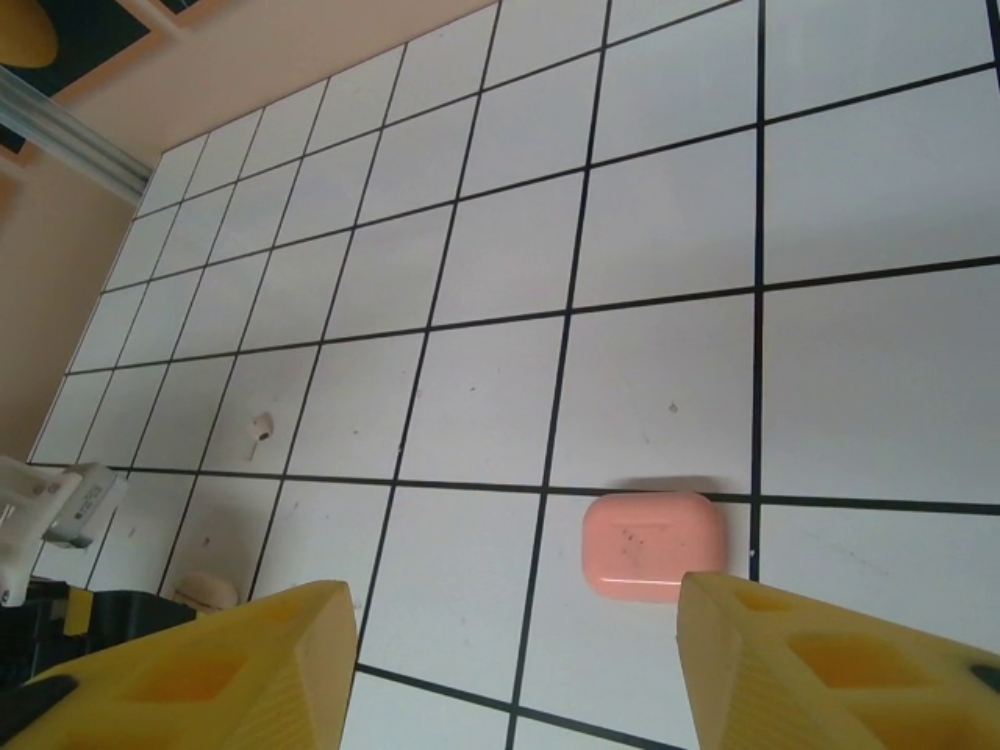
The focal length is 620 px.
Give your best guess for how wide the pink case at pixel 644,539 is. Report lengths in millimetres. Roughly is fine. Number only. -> 58
